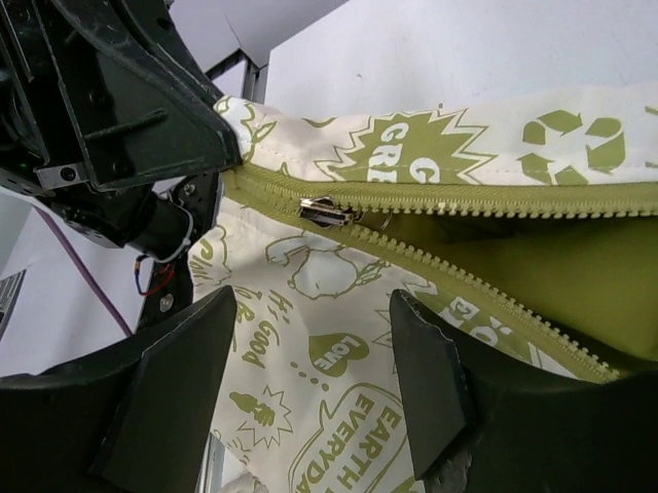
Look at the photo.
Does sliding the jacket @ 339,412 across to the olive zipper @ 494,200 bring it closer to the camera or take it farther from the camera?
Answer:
closer
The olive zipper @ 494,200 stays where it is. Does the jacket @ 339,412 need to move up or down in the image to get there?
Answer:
up
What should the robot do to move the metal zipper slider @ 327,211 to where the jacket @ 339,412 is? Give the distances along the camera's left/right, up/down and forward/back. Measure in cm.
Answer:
right by 0.6, down by 8.9, forward by 4.9
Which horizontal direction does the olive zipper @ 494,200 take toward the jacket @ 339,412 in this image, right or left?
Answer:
left
